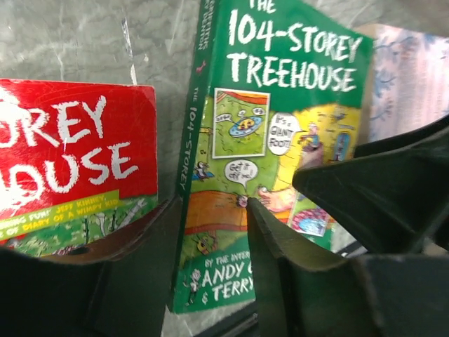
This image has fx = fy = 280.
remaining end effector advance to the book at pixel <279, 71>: 7 centimetres
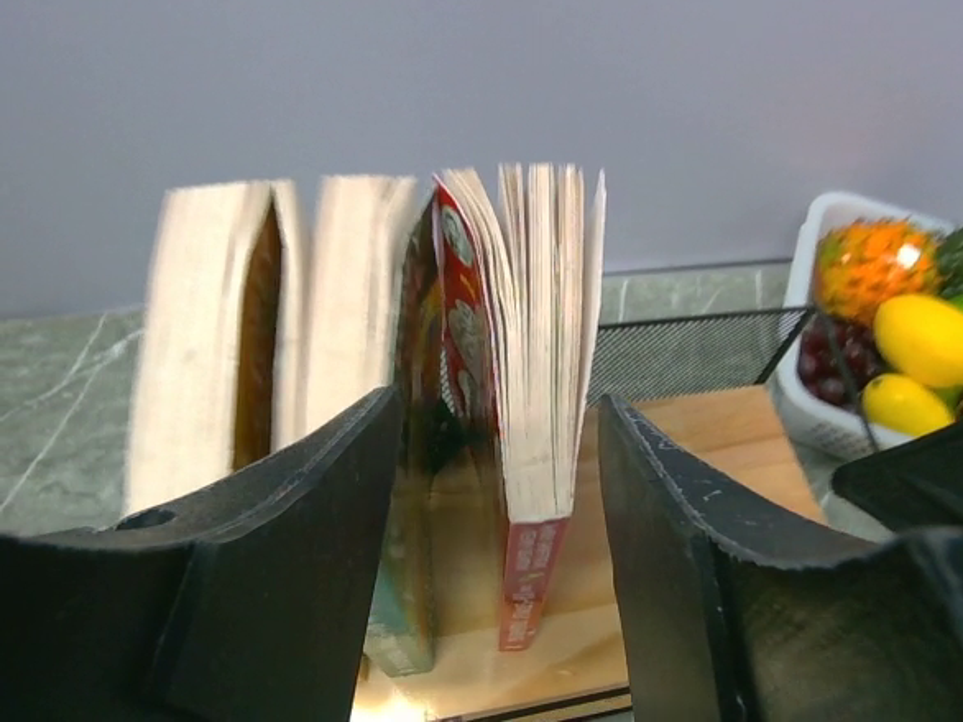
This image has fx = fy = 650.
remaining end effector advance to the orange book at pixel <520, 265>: 6 centimetres
